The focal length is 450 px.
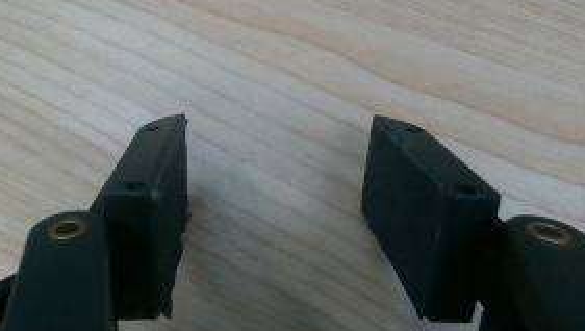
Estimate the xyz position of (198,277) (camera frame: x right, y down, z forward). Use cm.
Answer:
(-2.1, 2.5, 10.2)

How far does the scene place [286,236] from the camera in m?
0.109

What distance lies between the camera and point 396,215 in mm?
85

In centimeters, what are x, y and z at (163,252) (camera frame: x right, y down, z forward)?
(-2.1, 1.4, 7.3)

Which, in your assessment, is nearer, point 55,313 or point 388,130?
point 55,313

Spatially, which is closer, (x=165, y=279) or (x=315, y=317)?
(x=165, y=279)

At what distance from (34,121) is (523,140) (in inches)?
5.13

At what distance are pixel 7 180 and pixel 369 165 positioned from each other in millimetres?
88

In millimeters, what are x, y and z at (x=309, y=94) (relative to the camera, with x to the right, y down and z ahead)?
(4, -20, 126)

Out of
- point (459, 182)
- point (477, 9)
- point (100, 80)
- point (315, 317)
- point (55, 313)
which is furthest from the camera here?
point (477, 9)

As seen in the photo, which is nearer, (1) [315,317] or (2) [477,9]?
(1) [315,317]

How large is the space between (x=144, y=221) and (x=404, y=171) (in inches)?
1.75

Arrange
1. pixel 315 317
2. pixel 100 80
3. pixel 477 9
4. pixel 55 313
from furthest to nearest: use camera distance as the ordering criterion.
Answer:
pixel 477 9, pixel 100 80, pixel 315 317, pixel 55 313

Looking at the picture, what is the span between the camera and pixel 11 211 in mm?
103

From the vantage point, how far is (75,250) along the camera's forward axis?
5.9 centimetres

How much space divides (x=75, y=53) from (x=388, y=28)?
0.094 meters

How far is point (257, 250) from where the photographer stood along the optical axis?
0.106m

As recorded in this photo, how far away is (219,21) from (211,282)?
7.8cm

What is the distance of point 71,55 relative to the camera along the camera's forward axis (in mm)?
125

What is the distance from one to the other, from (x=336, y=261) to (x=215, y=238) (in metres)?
0.028

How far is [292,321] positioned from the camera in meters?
0.101

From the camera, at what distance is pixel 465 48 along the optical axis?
0.455 feet

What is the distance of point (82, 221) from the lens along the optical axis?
6.4 cm
